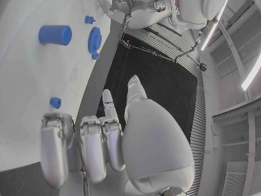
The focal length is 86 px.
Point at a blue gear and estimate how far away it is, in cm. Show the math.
Location: (95, 39)
Edges: (92, 53), (97, 27)
Span in the image = sqrt((97 - 92)**2 + (53 - 27)**2) = 26 px
Physical span ~ 5.9 cm
Distance = focal length * physical span / span in the image = 86 * 5.9 / 26 = 19.5 cm
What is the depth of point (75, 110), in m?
0.21
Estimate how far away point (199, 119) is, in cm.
129.7
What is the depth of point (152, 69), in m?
1.01
